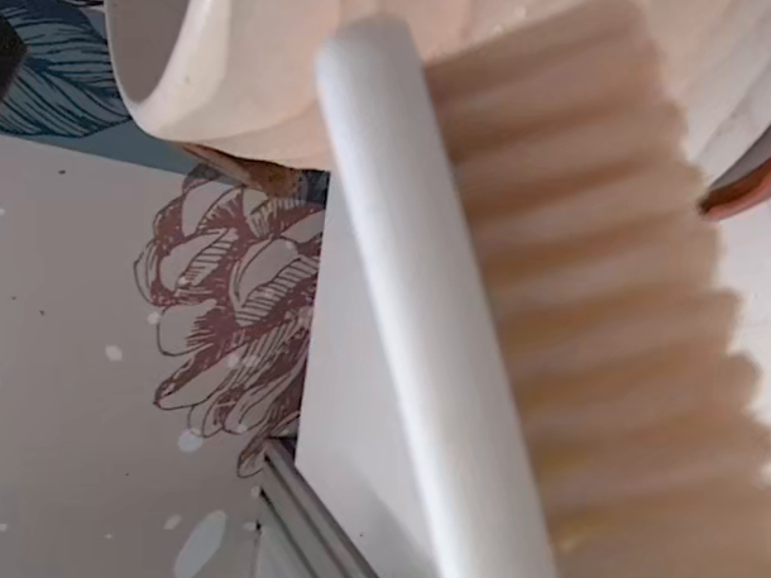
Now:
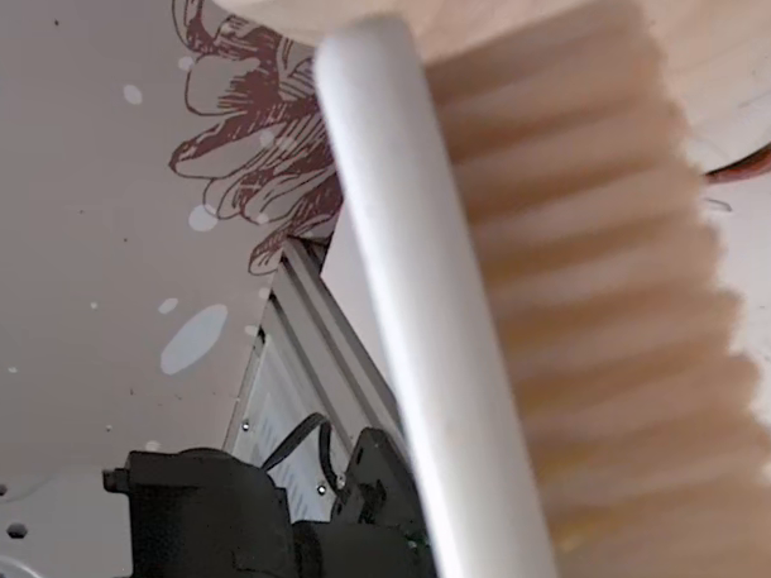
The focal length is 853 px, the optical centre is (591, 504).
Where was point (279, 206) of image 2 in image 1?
[255, 414]
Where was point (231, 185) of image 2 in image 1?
[210, 406]
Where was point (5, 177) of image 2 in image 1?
[18, 446]
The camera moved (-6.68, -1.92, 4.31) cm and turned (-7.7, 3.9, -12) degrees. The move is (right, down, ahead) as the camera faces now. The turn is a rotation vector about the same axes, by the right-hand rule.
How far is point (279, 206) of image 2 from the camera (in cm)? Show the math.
Same point in image 1: (255, 414)
Lens distortion: small, but non-square pixels can throw off triangulation
Depth by eye ≈ 62.1 cm
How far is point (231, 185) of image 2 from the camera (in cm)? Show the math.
Same point in image 1: (210, 406)
Lens distortion: small, but non-square pixels can throw off triangulation
Depth by eye ≈ 59.6 cm
